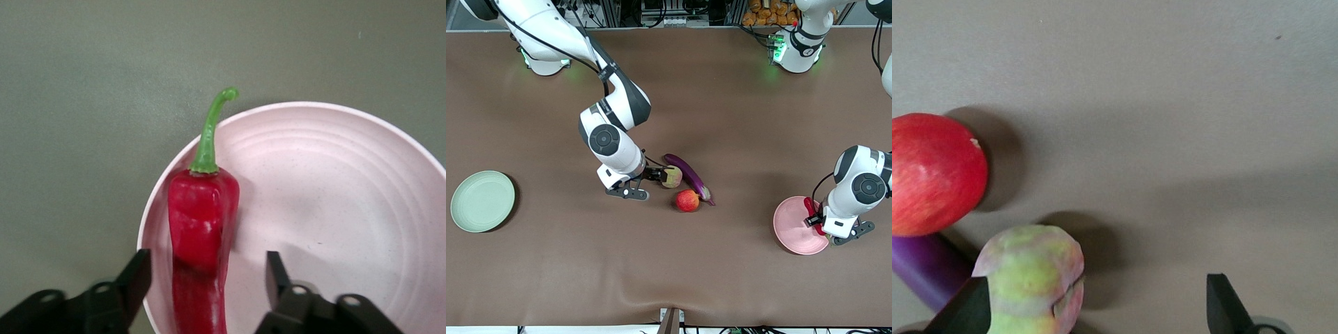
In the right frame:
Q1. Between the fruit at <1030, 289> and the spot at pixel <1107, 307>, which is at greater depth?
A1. spot at pixel <1107, 307>

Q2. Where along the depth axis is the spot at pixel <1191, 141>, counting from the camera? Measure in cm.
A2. 23.5

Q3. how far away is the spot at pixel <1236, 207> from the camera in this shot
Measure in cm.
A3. 24.1

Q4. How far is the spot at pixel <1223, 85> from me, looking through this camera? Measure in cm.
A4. 22.3

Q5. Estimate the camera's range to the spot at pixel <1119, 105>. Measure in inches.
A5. 9.4

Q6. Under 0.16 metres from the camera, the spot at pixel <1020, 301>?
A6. no

